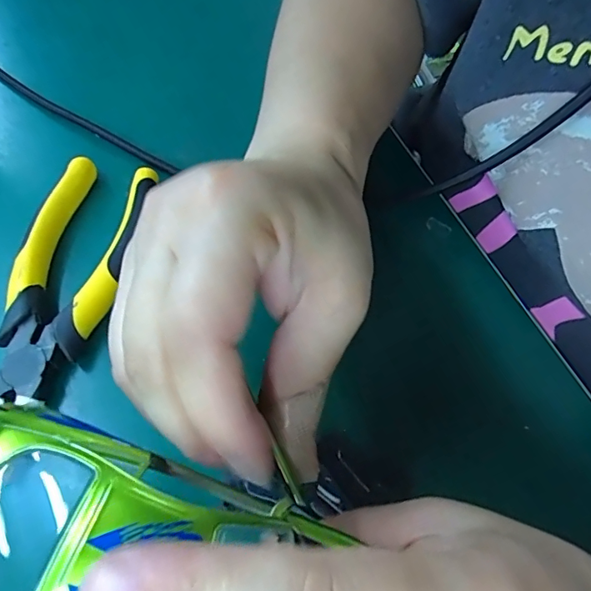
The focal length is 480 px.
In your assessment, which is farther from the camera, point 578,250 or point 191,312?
point 578,250

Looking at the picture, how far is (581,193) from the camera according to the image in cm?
21.6

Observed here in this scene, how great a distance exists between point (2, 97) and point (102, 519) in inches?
11.58

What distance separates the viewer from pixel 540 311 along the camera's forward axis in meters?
0.28

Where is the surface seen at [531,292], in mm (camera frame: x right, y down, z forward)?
(133, -2, 280)

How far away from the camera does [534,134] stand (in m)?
0.21

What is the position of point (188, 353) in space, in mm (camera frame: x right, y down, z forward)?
(-26, 13, 113)

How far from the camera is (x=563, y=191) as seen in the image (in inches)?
8.69

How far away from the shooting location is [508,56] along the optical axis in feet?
0.68

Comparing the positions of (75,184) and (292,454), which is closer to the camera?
(292,454)

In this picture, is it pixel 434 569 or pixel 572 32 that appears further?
pixel 572 32

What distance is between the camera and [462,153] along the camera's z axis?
0.945 feet

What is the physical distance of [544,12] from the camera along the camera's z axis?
189mm

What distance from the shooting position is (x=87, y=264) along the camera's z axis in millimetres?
251

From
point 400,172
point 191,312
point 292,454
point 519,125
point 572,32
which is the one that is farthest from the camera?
point 400,172

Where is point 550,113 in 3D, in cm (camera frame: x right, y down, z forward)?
(10.9, -7.9, 20.7)

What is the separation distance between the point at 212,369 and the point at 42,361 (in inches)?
5.36

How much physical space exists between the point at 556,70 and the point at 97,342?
23.7 cm

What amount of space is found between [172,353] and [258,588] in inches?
2.07

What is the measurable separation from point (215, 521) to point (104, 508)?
0.084 feet

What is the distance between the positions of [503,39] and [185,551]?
0.725 ft

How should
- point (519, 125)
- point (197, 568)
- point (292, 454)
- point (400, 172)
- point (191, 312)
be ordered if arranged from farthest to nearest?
point (400, 172)
point (519, 125)
point (292, 454)
point (191, 312)
point (197, 568)

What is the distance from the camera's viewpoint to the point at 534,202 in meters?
0.23
